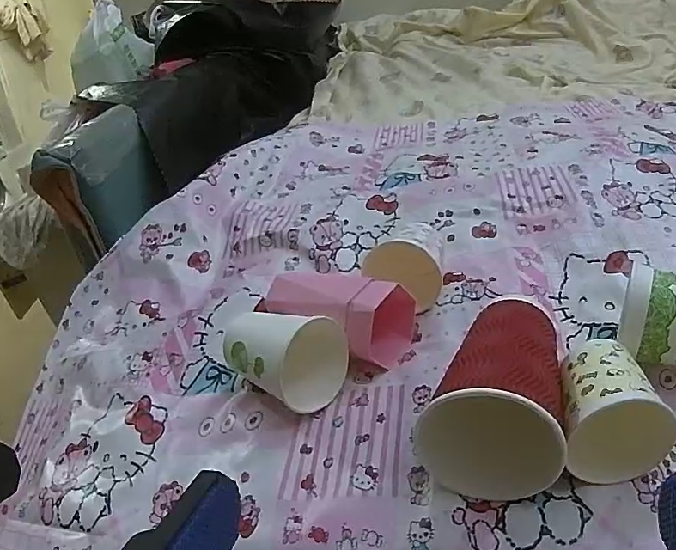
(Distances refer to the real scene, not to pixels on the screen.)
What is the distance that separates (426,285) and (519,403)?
195 mm

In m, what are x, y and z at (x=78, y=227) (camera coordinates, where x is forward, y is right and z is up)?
(0.596, -0.322, 0.064)

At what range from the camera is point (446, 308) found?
0.441 metres

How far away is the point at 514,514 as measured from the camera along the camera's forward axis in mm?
270

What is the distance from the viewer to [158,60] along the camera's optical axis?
1.135m

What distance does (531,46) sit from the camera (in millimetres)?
1155

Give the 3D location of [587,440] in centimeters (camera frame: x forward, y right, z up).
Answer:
(25.3, 13.3, -8.9)

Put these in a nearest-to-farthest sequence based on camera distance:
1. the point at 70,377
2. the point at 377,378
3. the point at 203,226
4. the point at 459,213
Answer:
the point at 377,378
the point at 70,377
the point at 459,213
the point at 203,226

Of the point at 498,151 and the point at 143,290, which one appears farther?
the point at 498,151

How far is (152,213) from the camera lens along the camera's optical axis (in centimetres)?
61.4

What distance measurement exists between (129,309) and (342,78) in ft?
2.725

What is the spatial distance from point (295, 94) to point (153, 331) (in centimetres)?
83.1

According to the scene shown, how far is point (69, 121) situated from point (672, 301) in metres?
1.041

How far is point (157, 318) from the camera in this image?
0.534 meters

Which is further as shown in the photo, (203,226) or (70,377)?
(203,226)

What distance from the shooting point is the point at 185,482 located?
36.0cm

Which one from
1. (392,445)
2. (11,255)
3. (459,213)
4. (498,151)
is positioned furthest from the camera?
(11,255)

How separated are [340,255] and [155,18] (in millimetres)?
1097

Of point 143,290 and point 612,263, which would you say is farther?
point 143,290

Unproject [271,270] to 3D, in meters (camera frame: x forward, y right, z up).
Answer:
(0.560, -0.070, 0.006)

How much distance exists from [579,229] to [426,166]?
24.8 centimetres

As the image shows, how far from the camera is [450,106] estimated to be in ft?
3.072

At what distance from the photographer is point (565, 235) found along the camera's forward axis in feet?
1.568
